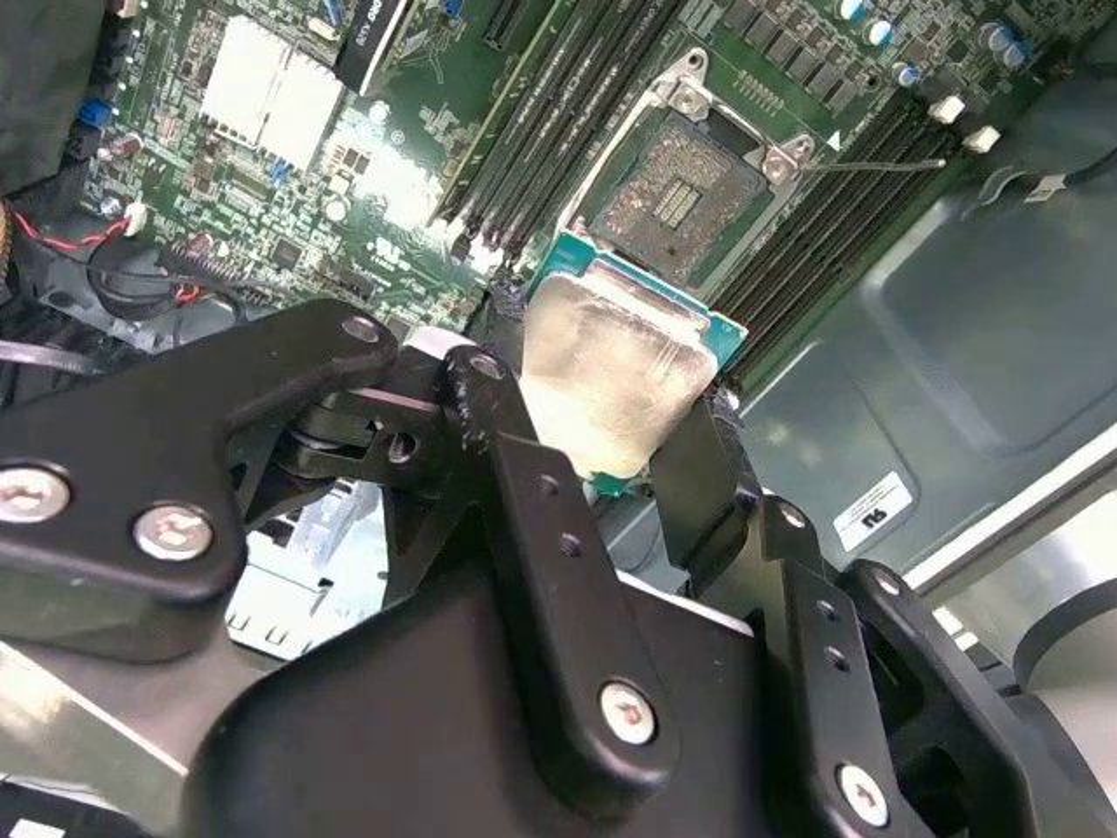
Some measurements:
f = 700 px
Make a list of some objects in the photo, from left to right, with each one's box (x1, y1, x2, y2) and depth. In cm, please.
green circuit motherboard: [86, 0, 1110, 328], 27.4 cm
black cable: [86, 265, 178, 321], 30.7 cm
black memory slot: [459, 0, 607, 236], 29.0 cm
black memory slot: [482, 0, 641, 246], 27.7 cm
black memory slot: [499, 0, 682, 258], 26.1 cm
metal CPU socket: [590, 115, 768, 286], 28.6 cm
black memory slot: [723, 127, 958, 377], 30.0 cm
black cable: [1063, 148, 1117, 189], 22.7 cm

